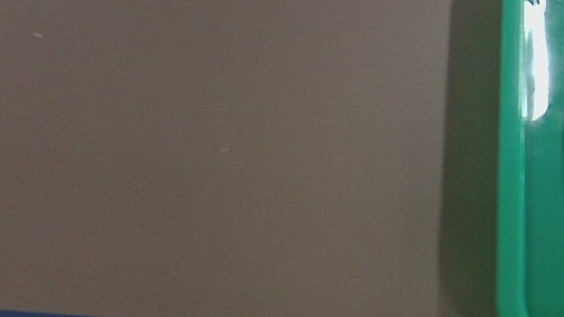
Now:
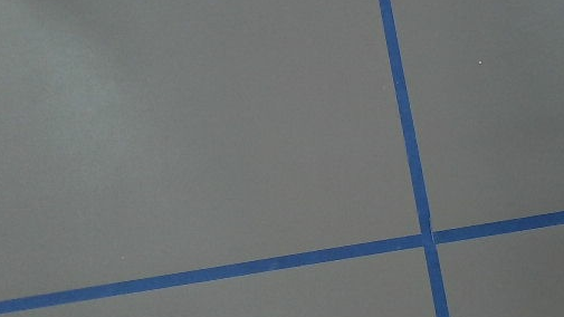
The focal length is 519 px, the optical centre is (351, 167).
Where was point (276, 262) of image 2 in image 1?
out of view
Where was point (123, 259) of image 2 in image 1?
out of view
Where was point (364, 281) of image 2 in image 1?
out of view
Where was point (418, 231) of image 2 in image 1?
out of view
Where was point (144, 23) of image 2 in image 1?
out of view
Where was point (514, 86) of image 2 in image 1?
[69, 93]
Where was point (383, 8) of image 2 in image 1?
out of view
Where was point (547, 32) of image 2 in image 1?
[163, 31]
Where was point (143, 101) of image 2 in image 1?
out of view
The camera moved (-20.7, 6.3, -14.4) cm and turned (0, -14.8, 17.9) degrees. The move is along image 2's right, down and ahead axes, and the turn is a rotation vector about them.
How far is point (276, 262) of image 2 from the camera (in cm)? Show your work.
Same point in image 1: out of view, so can't triangulate
Estimated depth ≈ 40.8 cm
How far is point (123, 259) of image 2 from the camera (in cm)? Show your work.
Same point in image 1: out of view, so can't triangulate
Estimated depth ≈ 41.6 cm
